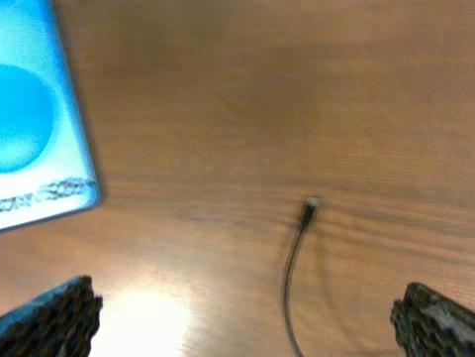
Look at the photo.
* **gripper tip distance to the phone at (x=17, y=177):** 14.6 centimeters
